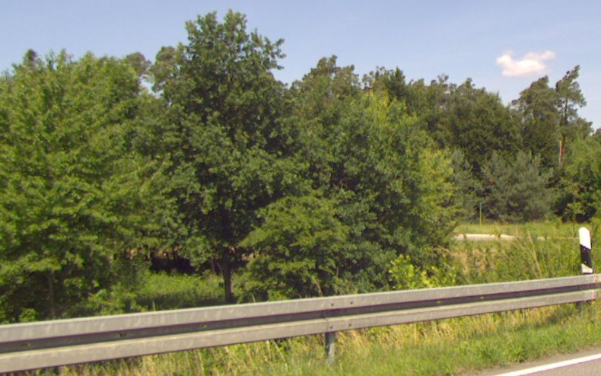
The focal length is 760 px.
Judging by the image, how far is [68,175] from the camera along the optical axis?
831 inches

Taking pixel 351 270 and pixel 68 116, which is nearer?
pixel 68 116

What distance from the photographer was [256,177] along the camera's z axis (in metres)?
24.7

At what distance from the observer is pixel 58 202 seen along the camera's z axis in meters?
20.6

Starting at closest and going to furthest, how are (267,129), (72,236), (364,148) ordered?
(72,236), (267,129), (364,148)

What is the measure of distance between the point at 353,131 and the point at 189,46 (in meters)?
6.54

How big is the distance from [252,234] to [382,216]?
23.5 ft

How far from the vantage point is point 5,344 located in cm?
2686

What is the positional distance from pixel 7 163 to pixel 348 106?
12.7 metres

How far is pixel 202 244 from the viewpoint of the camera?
85.4 feet

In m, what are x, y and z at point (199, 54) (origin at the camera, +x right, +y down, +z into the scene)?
(-3.37, -4.37, 26.13)

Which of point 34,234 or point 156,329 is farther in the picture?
point 156,329

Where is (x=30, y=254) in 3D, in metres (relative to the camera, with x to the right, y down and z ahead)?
(-7.15, 1.72, 20.76)

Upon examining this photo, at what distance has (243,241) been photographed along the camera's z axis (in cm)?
2386

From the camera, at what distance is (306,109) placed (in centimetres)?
2938

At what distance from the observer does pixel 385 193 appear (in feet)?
99.9

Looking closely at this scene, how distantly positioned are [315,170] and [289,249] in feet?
20.3

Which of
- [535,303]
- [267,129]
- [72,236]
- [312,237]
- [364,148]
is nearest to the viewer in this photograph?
[535,303]

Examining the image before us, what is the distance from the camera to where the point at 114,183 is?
21.2 meters

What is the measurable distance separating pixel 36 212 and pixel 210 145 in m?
6.06

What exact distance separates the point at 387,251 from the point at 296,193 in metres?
4.27

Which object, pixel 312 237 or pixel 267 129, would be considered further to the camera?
pixel 267 129

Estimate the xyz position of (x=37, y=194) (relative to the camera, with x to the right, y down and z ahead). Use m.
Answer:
(-6.83, 0.18, 20.36)
